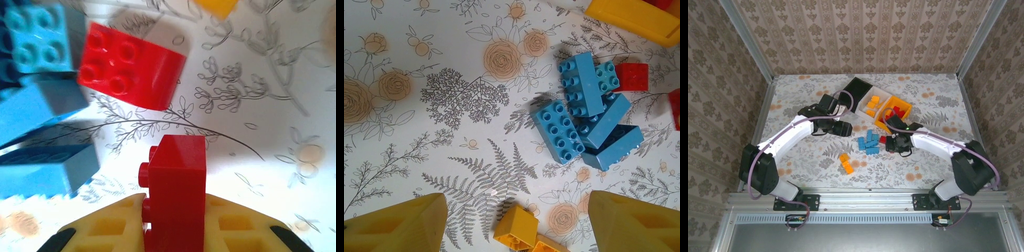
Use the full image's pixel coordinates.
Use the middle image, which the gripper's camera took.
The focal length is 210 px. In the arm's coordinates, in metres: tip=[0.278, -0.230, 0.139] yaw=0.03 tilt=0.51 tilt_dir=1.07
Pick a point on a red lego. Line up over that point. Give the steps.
Red lego: at (631, 77)
Where the gripper would land: (483, 157)
Gap right in the image ~ 0.169 m
Gap up in the image ~ 0.087 m
Image right, in the arm's axes = (cos(yaw), sin(yaw)) = (cos(0.03), sin(0.03)) = (1.000, 0.030)
Image up, in the arm's axes = (-sin(yaw), cos(yaw)) = (-0.030, 1.000)
Move = gap right * image right + gap up * image up = 0.169 * (1.000, 0.030) + 0.087 * (-0.030, 1.000) = (0.166, 0.092) m
Target = tip + move = (0.278, -0.230) + (0.166, 0.092) = (0.444, -0.138) m
Length of the move = sqrt(0.166**2 + 0.092**2) = 0.190 m
Lined up already (within 0.02 m)? 0.190 >= 0.02, so no
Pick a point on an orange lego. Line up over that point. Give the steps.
Orange lego: at (517, 227)
Where the gripper would land: (483, 157)
Gap right in the image ~ 0.029 m
Gap up in the image ~ -0.066 m
Image right, in the arm's axes = (cos(yaw), sin(yaw)) = (cos(0.03), sin(0.03)) = (1.000, 0.030)
Image up, in the arm's axes = (-sin(yaw), cos(yaw)) = (-0.030, 1.000)
Move = gap right * image right + gap up * image up = 0.029 * (1.000, 0.030) + (-0.066) * (-0.030, 1.000) = (0.031, -0.065) m
Target = tip + move = (0.278, -0.230) + (0.031, -0.065) = (0.309, -0.295) m
Length of the move = sqrt(0.031**2 + (-0.065)**2) = 0.072 m
Lined up already (within 0.02 m)? 0.072 >= 0.02, so no
